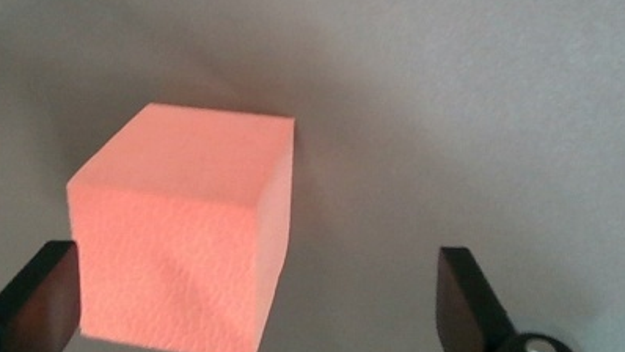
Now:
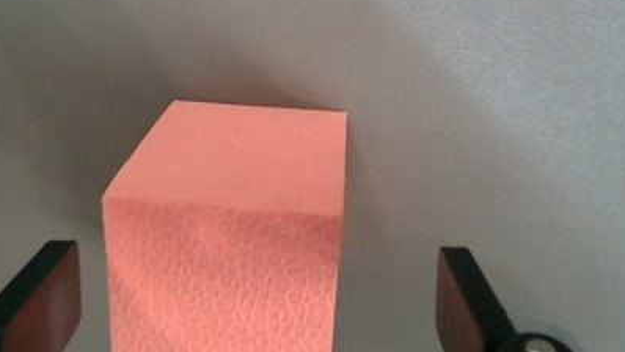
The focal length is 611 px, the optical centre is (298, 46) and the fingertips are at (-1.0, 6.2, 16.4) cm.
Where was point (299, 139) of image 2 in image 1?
[243, 141]
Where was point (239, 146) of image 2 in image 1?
[191, 146]
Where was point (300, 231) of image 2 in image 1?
[224, 218]
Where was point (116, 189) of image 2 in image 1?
[80, 177]
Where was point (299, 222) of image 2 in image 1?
[222, 210]
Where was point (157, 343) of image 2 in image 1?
[114, 305]
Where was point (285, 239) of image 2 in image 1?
[212, 224]
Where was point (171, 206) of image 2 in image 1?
[122, 193]
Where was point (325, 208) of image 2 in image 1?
[248, 200]
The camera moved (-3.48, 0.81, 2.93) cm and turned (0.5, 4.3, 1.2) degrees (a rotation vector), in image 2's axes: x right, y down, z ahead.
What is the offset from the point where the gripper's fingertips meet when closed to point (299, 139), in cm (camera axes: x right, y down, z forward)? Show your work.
Match in image 1: (243, 141)
Lens distortion: small
Without the rotation = (243, 141) rotated by (-0.5, -4.3, -1.2) degrees = (198, 149)
Parallax in x = 198 − 299 = -101 px
Pixels from centre = 198 − 298 = -100 px
Depth = (focal length × move right − pixels from centre × move ahead) ÷ parallax = (611 × (-3.48) − (-100) × 2.93) ÷ (-101) = (-2126.28 − (-293)) ÷ (-101) = -1833.28 ÷ (-101) = 18.2 cm
Right of the camera = (x − centre x) × depth ÷ focal length = (299 − 298) × 18.2 ÷ 611 = 0.0 cm
Down from the camera = (y − centre y) × depth ÷ focal length = (139 − 46) × 18.2 ÷ 611 = 2.8 cm
From the fingertips = (right, down, depth) − fingertips = (0.0, 2.8, 18.2) − (-1.0, 6.2, 16.4) = (1.0, -3.4, 1.8) cm
Between the fingers? no
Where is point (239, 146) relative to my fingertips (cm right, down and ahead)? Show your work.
Match in image 1: (191, 146)
Lens distortion: small
Without the rotation = (191, 146) rotated by (-0.5, -4.3, -1.2) degrees = (145, 156)
Parallax in x = 145 − 239 = -94 px
Pixels from centre = 145 − 298 = -153 px
Depth = (focal length × move right − pixels from centre × move ahead) ÷ parallax = (611 × (-3.48) − (-153) × 2.93) ÷ (-94) = (-2126.28 − (-448.29)) ÷ (-94) = -1677.99 ÷ (-94) = 17.9 cm
Right of the camera = (x − centre x) × depth ÷ focal length = (239 − 298) × 17.9 ÷ 611 = -1.7 cm
Down from the camera = (y − centre y) × depth ÷ focal length = (146 − 46) × 17.9 ÷ 611 = 2.9 cm
From the fingertips = (right, down, depth) − fingertips = (-1.7, 2.9, 17.9) − (-1.0, 6.2, 16.4) = (-0.7, -3.3, 1.5) cm
Between the fingers? no
